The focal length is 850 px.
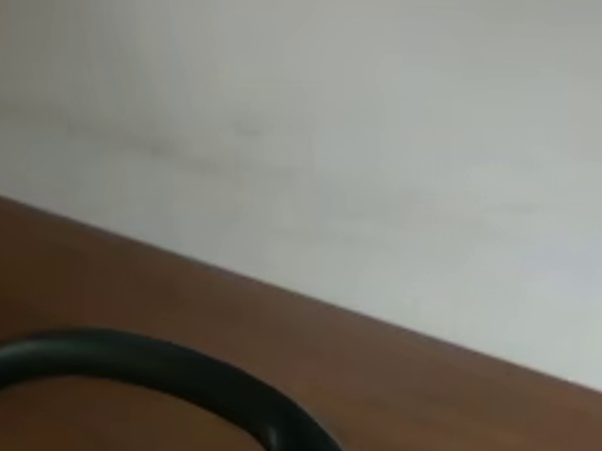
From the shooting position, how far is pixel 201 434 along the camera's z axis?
2.320ft

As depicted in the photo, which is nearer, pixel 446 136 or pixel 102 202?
pixel 446 136

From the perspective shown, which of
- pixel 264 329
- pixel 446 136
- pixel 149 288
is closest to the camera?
pixel 446 136

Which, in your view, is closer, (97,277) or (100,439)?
(100,439)

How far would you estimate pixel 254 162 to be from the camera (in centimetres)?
84.9

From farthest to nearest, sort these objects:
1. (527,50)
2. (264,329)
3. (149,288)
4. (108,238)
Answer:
(108,238)
(149,288)
(264,329)
(527,50)

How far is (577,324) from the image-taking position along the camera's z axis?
0.704m

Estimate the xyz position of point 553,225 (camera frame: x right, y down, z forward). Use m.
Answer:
(0.209, 0.000, 0.680)

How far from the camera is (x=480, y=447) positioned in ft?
2.201

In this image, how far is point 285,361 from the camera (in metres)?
0.787

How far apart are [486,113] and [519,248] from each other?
0.396 ft

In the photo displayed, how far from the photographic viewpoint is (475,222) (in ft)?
2.375

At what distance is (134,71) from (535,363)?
49.6 centimetres

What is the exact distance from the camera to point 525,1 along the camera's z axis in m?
0.621

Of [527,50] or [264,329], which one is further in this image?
[264,329]

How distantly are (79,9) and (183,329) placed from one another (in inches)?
13.65

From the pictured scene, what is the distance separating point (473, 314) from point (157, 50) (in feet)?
1.320

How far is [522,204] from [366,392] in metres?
0.214

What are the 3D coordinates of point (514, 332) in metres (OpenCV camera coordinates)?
(0.194, 0.096, 0.745)

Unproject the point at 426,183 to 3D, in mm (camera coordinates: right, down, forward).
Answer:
(111, -36, 739)

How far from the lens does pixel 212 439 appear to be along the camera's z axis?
0.700m

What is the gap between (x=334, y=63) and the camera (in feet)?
2.442

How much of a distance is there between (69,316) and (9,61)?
1.052 ft
